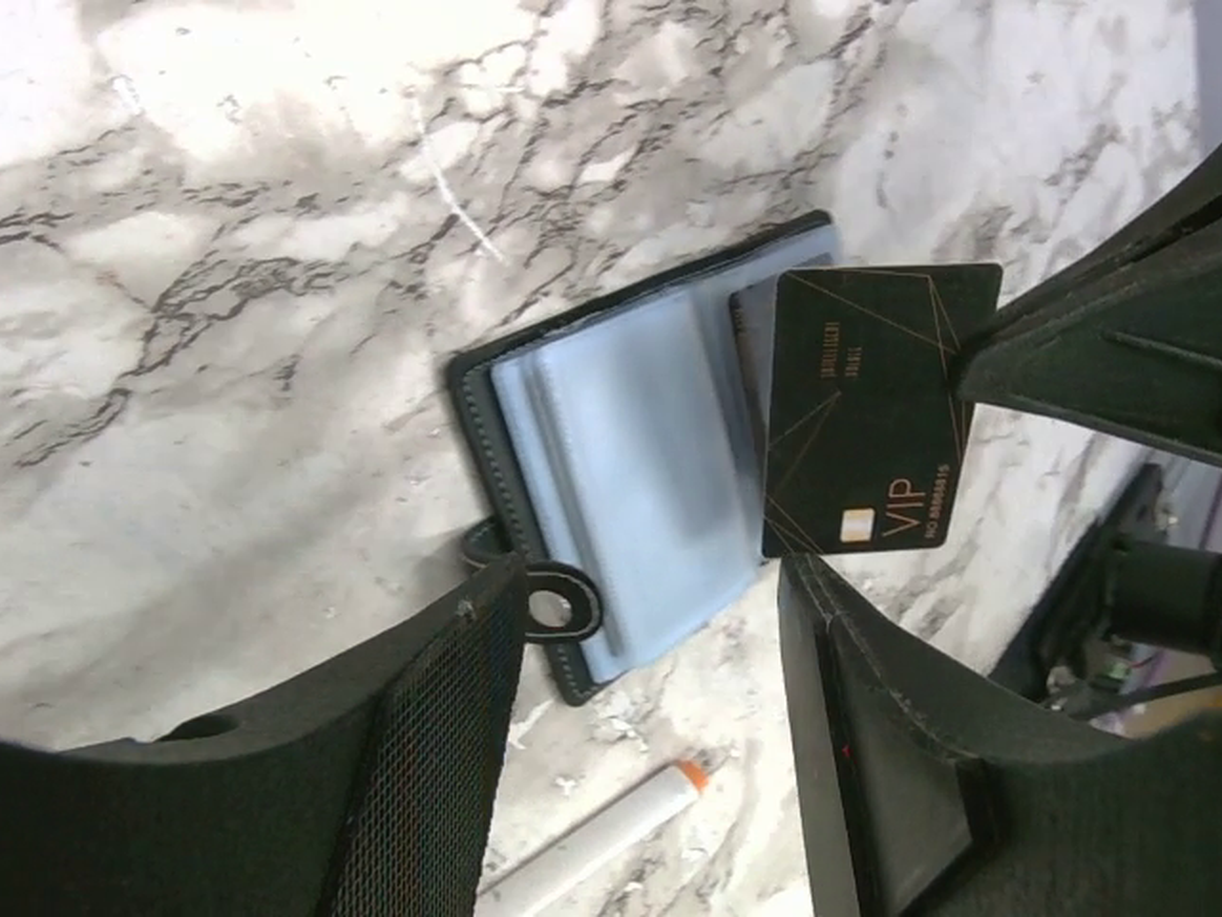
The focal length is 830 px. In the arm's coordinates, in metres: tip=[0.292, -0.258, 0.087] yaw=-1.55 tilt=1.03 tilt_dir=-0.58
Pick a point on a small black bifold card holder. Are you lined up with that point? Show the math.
Small black bifold card holder: pixel (621, 461)
Where the gripper would land if lowered vertically: (446, 523)
Gap right in the image ≈ 0.045 m
Gap up in the image ≈ 0.013 m
Image right, in the arm's axes = (cos(yaw), sin(yaw)) = (cos(-1.55), sin(-1.55)) = (0.021, -1.000)
Image up, in the arm's axes = (-sin(yaw), cos(yaw)) = (1.000, 0.021)
Move = gap right * image right + gap up * image up = 0.045 * (0.021, -1.000) + 0.013 * (1.000, 0.021) = (0.014, -0.045) m
Target = tip + move = (0.292, -0.258) + (0.014, -0.045) = (0.306, -0.303) m
Distance to move = sqrt(0.014^2 + (-0.045)^2) = 0.047 m
Lined up (within 0.02 m)? 0.047 >= 0.02, so no
